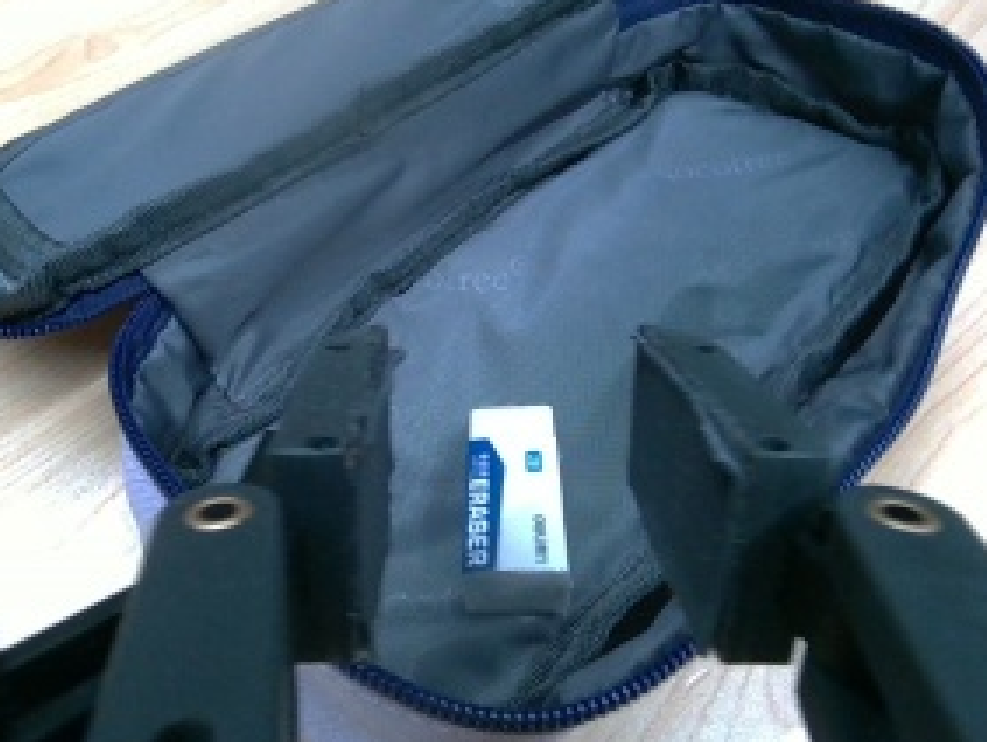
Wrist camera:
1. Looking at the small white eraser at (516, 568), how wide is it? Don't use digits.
Seventeen millimetres.
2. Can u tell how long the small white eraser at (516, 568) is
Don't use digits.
Forty millimetres.
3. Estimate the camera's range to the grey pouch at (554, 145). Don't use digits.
Two hundred twenty-one millimetres.
